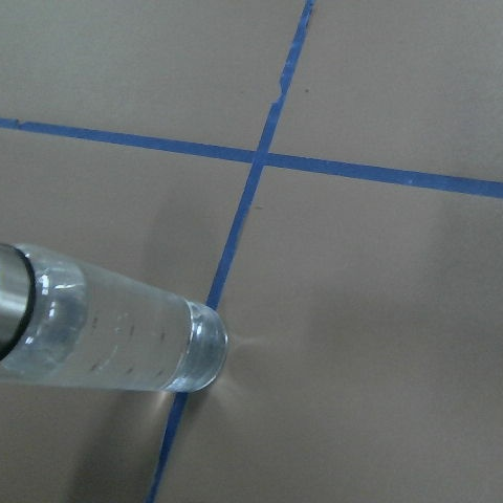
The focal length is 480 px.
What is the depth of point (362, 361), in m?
0.293
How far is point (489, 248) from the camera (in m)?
0.286
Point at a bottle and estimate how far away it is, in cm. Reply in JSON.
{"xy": [62, 320], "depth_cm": 20.5}
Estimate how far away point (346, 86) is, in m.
0.349
